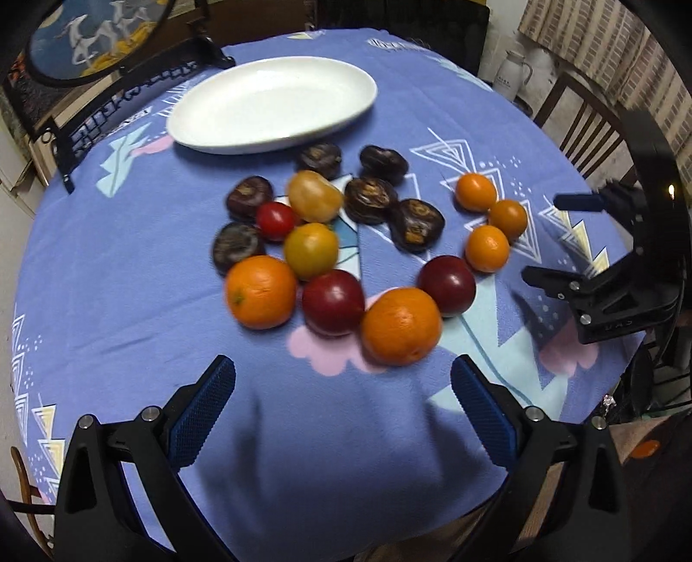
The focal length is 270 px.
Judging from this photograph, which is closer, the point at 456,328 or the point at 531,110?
the point at 456,328

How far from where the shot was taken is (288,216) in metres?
0.180

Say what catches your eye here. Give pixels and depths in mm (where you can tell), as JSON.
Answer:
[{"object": "white jug", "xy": [515, 73]}, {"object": "black framed deer screen", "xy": [95, 39]}, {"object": "empty white plate", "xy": [272, 103], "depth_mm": 270}]

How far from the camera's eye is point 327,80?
0.293 meters

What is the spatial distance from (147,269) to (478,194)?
0.286 meters

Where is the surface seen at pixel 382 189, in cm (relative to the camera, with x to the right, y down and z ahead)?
(3.1, -7.2, 19.4)

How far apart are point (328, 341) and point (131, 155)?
0.362 metres

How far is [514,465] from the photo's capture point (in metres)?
0.050

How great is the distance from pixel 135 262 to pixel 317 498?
23.5 centimetres

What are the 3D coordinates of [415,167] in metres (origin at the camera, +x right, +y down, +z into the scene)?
(0.071, -0.113, 0.235)

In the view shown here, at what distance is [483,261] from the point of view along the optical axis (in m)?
0.170

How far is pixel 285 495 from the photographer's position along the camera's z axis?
122mm

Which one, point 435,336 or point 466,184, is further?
point 466,184

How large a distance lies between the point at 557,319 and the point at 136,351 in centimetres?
34.1

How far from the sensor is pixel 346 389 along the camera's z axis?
6.00 inches

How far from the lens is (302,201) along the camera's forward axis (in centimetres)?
17.5

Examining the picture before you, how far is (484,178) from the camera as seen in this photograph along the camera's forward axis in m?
0.195
